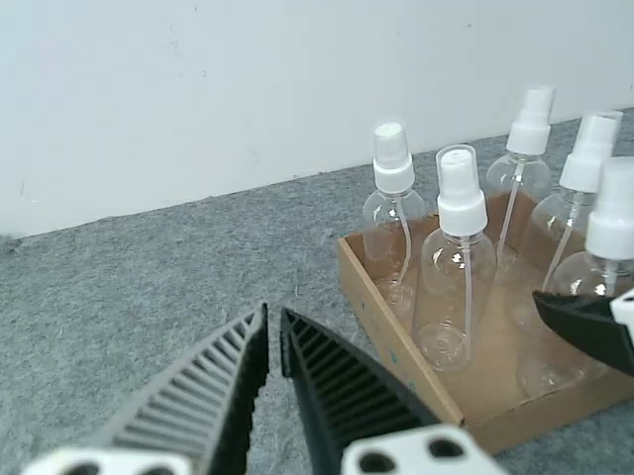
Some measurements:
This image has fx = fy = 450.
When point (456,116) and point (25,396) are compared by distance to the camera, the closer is point (25,396).
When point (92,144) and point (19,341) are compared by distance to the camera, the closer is point (19,341).
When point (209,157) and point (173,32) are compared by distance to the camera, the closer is point (173,32).
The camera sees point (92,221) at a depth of 0.535 m.
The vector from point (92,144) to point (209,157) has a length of 0.121 m.
